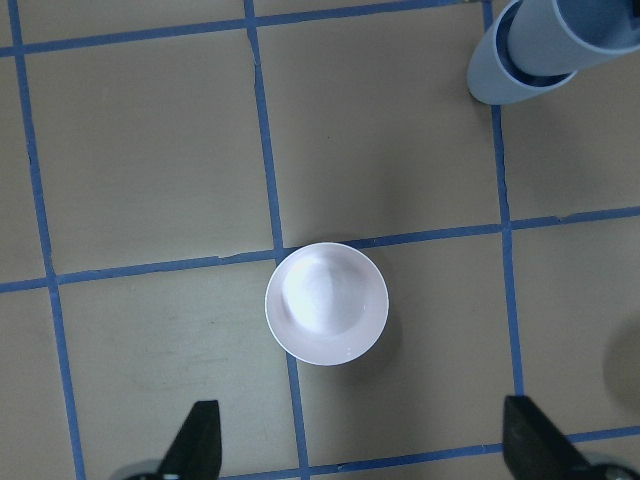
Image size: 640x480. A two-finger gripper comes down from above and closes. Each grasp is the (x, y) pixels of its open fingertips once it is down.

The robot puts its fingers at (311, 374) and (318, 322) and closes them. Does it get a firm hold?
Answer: Yes

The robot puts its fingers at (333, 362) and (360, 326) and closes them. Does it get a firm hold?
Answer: No

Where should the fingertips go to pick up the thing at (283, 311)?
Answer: [[346, 322], [347, 367]]

